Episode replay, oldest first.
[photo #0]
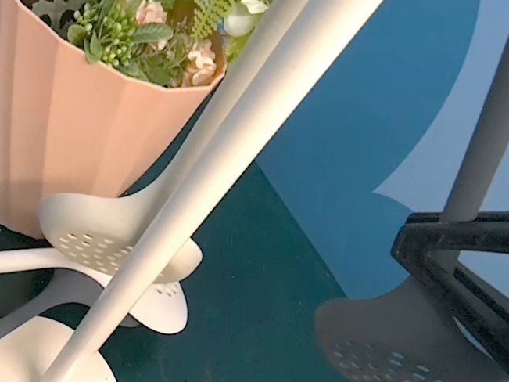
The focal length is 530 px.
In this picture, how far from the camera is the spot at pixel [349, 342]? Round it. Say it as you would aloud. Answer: twenty-nine centimetres
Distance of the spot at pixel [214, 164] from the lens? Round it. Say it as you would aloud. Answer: twenty-two centimetres
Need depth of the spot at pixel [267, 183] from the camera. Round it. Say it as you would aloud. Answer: seventy-five centimetres
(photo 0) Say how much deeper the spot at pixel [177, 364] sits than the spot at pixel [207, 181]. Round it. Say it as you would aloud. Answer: twenty-three centimetres
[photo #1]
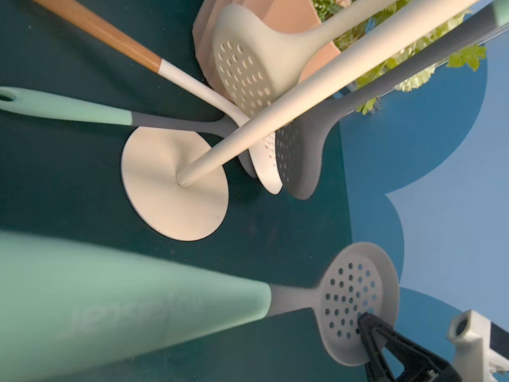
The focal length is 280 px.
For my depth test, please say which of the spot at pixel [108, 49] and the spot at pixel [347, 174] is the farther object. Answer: the spot at pixel [347, 174]
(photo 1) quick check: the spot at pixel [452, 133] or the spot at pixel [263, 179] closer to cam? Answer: the spot at pixel [263, 179]
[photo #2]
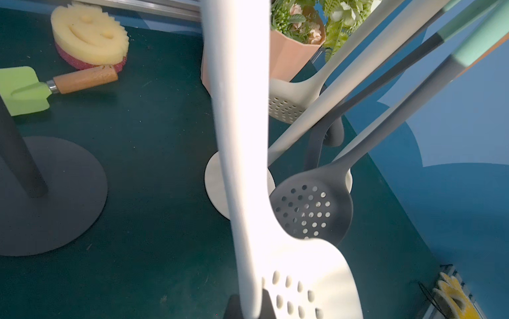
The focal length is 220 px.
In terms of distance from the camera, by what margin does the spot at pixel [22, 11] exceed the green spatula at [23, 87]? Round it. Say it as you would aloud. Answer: six centimetres
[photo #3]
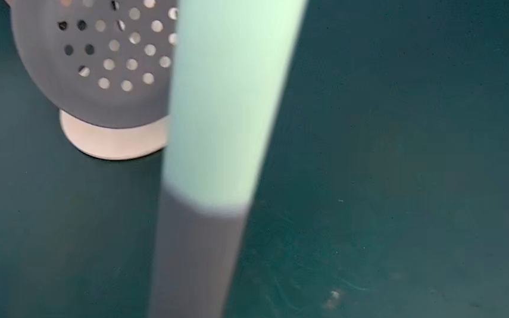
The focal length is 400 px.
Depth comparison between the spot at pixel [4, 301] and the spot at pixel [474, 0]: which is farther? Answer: the spot at pixel [474, 0]
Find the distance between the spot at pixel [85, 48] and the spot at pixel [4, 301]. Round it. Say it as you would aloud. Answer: eighteen centimetres
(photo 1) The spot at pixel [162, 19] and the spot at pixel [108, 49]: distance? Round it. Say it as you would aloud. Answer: ten centimetres
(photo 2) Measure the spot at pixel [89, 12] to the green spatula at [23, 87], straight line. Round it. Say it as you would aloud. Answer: fourteen centimetres
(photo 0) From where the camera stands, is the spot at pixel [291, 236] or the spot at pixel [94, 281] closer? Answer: the spot at pixel [94, 281]
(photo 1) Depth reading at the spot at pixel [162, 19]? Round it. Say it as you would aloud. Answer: thirty-nine centimetres
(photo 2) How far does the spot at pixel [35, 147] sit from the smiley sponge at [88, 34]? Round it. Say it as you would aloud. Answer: seventeen centimetres
